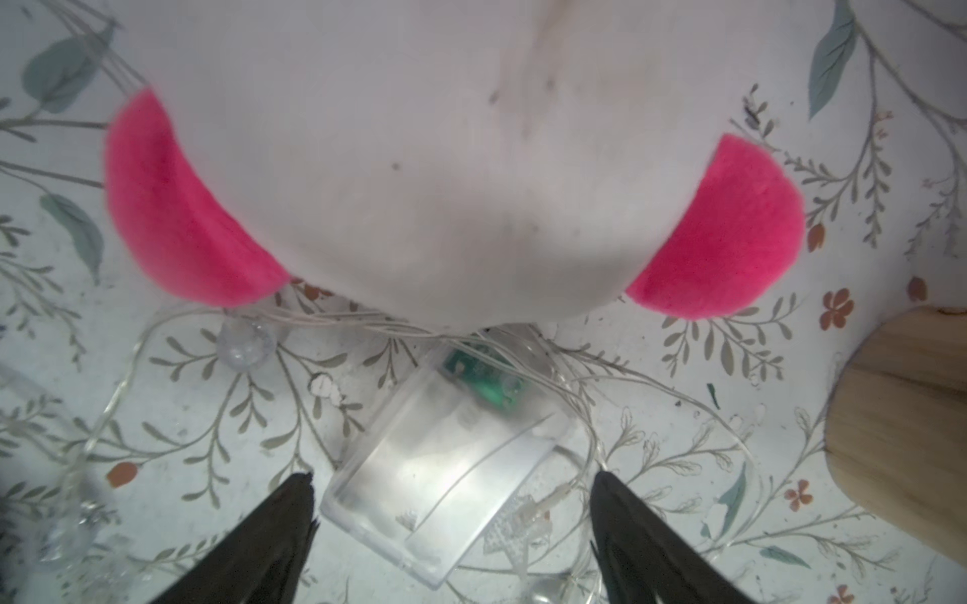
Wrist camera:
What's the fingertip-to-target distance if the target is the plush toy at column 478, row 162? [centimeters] The plush toy at column 478, row 162 is 8.3 cm away.
